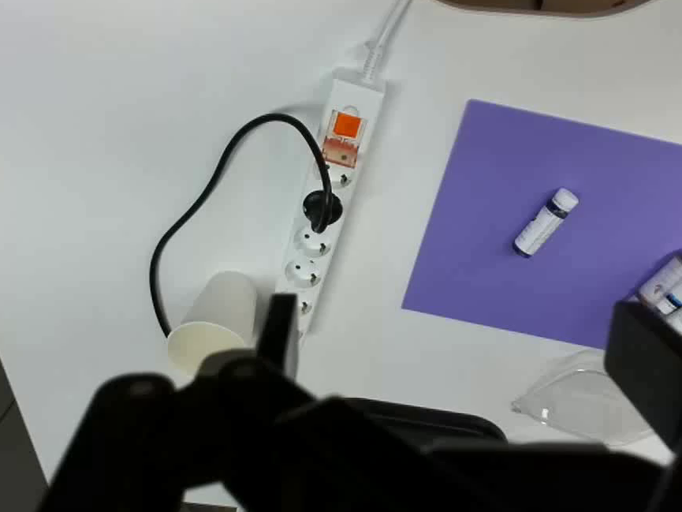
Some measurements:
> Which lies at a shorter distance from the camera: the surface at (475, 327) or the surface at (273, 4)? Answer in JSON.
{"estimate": "surface at (273, 4)"}
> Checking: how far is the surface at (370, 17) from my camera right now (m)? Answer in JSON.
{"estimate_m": 0.505}
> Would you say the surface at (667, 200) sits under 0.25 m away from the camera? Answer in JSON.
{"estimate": false}
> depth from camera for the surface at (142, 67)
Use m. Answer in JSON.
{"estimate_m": 0.548}
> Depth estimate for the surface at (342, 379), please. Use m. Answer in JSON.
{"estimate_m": 0.761}
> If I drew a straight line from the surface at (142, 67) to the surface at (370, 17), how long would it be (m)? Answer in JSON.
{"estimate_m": 0.220}
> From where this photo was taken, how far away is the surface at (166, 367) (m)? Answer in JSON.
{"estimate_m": 0.774}
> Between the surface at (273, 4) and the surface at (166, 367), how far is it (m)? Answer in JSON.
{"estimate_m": 0.487}
